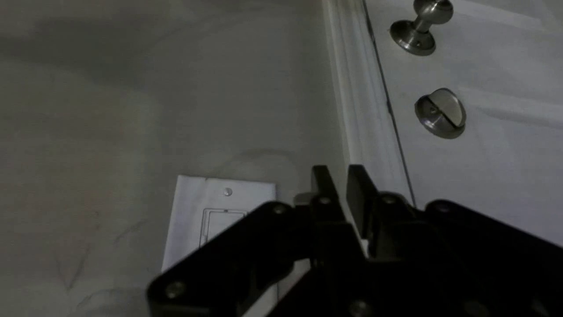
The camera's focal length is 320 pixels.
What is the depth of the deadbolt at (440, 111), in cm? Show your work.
Physical span ≈ 5.9 cm
Endpoints: (431, 93), (453, 138)
Span in pixels = sqrt((453 - 431)^2 + (138 - 93)^2) = 50 px
Distance from the camera = focal length * physical span / span in pixels = 320 * 5.9 / 50 = 37.8 cm
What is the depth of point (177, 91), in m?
0.311
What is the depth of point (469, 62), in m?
0.480
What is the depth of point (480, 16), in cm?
56.3
